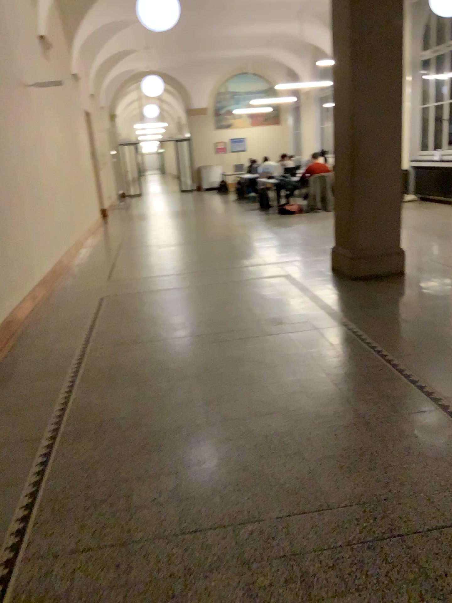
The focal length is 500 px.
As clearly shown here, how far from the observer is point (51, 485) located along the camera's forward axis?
7.58 ft

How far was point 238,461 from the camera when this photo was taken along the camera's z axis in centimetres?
238

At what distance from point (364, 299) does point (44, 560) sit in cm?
354

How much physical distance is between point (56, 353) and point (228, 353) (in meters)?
1.36

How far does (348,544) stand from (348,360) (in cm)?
168

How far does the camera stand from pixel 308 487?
216 centimetres

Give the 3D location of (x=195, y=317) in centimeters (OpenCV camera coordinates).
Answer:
(-26, 21, 449)

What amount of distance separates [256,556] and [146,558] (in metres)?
0.40

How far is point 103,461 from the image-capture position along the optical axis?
2.45 m

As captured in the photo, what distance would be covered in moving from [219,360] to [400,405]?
1287mm

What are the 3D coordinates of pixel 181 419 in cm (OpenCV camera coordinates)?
(-24, 69, 280)

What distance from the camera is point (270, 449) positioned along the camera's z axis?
2.45m

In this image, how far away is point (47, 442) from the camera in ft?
8.74

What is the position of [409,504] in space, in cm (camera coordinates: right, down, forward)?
(73, 83, 200)

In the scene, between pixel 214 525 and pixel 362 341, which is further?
pixel 362 341

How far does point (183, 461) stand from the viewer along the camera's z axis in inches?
94.7

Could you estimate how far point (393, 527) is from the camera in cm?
189

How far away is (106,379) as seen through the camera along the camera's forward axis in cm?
338

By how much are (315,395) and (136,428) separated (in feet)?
3.41
